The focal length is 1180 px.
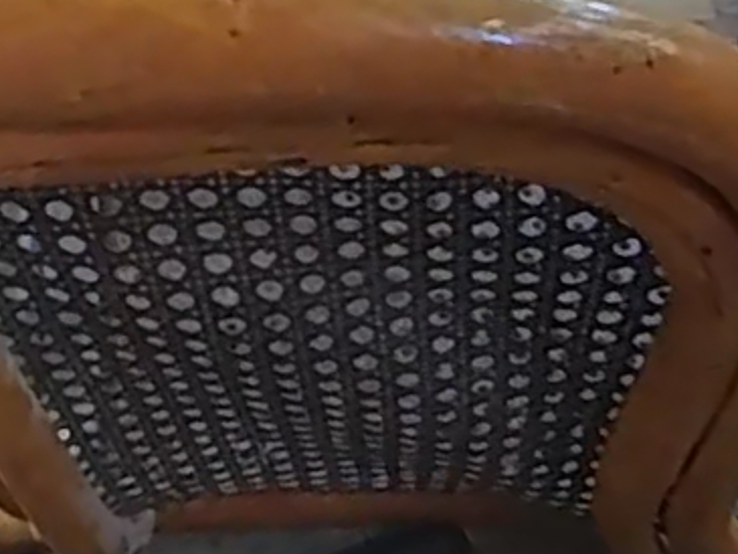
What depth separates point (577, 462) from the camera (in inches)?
18.95

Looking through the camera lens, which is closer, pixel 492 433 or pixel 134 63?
pixel 134 63

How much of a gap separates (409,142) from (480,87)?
0.03m

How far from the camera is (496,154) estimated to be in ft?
0.93

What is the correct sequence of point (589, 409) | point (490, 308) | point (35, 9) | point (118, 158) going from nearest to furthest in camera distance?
point (35, 9)
point (118, 158)
point (490, 308)
point (589, 409)

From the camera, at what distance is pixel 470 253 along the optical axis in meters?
0.36

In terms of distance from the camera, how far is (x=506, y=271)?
37.1 cm

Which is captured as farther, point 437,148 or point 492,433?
point 492,433

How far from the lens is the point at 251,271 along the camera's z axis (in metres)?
0.36

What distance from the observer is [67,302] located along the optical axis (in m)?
0.36

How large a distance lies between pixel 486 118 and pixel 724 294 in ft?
0.36

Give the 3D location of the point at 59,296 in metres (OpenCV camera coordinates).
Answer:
(-0.094, 0.006, 0.355)

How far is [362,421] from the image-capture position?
43.6 centimetres

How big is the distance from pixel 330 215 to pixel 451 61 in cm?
9.9

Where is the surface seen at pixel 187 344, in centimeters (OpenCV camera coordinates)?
(-5.8, 2.2, 37.6)

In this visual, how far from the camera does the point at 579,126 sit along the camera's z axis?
275 millimetres

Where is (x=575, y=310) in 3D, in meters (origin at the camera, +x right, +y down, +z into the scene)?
(0.067, 0.011, 0.392)

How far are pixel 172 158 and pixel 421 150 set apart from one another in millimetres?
59

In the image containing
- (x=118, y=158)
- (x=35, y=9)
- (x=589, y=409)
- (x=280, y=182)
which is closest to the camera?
(x=35, y=9)

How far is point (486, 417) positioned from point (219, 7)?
0.768 feet

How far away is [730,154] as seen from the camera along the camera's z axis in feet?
0.95

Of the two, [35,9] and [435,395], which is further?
[435,395]

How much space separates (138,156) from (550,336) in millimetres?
185
